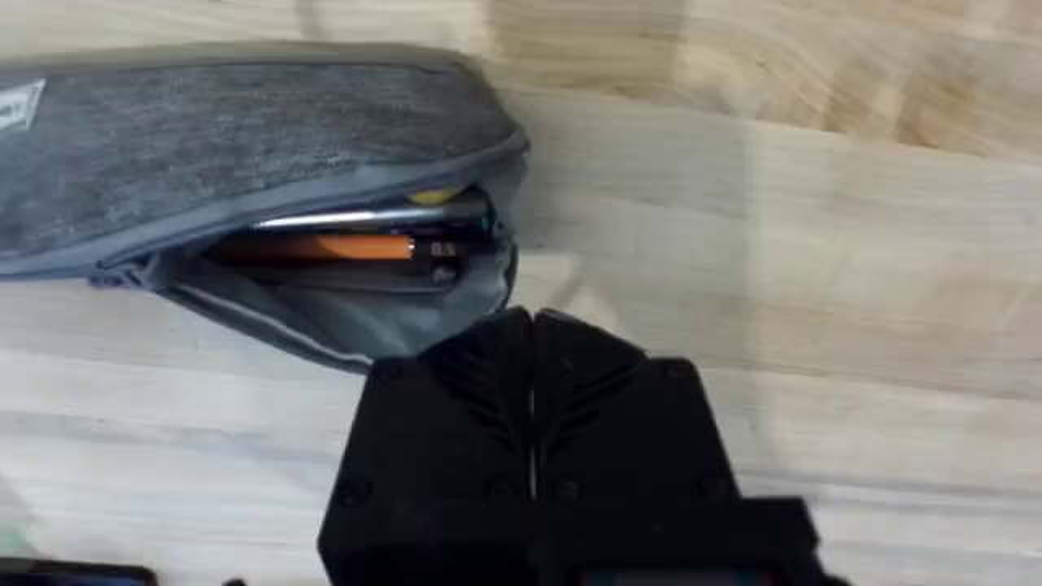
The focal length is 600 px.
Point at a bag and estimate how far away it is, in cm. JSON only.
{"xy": [160, 155], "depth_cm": 17.9}
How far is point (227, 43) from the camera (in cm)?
23.4
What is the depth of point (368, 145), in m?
0.17
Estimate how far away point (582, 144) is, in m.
0.26
